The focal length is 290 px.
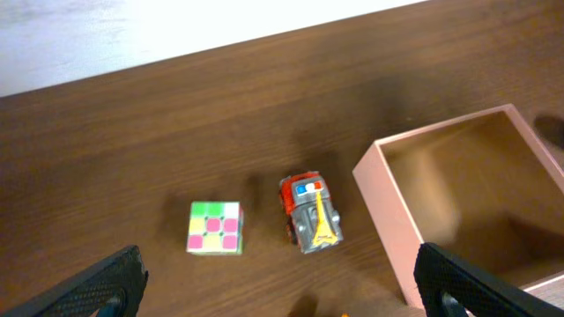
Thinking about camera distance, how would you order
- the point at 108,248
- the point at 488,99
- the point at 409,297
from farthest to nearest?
the point at 488,99, the point at 108,248, the point at 409,297

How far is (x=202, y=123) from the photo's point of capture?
44.9cm

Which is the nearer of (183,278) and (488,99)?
(183,278)

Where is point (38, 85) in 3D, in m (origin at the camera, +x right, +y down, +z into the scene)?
(-0.404, -0.121, 0.467)

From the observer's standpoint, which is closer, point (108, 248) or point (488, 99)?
point (108, 248)

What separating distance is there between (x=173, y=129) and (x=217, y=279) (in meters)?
0.232

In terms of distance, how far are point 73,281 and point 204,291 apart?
321 millimetres

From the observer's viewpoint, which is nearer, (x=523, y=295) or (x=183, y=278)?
(x=523, y=295)

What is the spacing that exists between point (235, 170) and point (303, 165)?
10.0 centimetres

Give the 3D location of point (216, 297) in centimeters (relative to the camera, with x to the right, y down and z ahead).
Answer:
(-8.3, 17.1, 35.3)

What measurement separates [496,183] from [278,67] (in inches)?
14.82

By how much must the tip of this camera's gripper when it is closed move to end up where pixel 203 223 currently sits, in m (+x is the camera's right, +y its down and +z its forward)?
(-0.092, 0.040, 0.237)

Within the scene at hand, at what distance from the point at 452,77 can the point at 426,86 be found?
0.055 m

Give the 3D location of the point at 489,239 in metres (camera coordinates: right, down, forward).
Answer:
(0.281, 0.110, 0.386)

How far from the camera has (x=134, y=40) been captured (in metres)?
0.450

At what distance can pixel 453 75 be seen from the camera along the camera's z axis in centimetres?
49.7

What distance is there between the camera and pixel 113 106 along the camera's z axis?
1.507ft

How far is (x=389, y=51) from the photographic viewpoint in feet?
1.690

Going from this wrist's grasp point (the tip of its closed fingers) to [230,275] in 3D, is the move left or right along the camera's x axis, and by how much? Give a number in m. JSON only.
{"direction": "left", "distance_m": 0.066}

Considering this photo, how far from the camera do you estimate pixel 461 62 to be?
0.508m

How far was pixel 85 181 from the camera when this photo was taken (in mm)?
408

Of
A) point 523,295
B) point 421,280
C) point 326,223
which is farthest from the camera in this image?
point 326,223

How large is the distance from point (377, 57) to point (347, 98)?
0.353 feet

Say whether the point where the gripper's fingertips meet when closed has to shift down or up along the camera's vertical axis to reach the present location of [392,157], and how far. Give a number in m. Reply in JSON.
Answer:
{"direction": "up", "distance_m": 0.037}

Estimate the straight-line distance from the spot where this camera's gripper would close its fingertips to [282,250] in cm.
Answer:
29.4

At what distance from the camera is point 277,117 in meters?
0.456

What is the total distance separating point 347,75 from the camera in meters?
0.492
